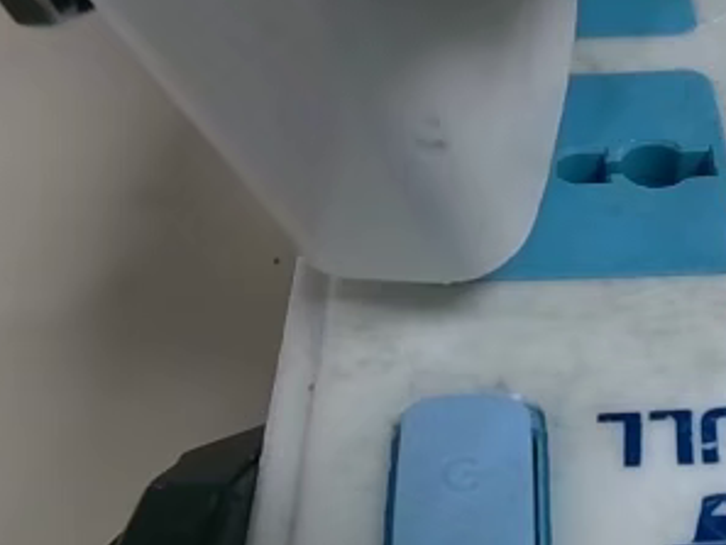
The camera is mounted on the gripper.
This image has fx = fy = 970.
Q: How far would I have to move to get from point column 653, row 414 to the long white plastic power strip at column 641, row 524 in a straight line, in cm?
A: 1
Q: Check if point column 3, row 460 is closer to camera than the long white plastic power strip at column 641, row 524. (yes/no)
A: No
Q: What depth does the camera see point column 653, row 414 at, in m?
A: 0.08
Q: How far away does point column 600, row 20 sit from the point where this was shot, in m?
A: 0.12
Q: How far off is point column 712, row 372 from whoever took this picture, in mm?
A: 80
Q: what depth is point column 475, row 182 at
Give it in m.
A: 0.08
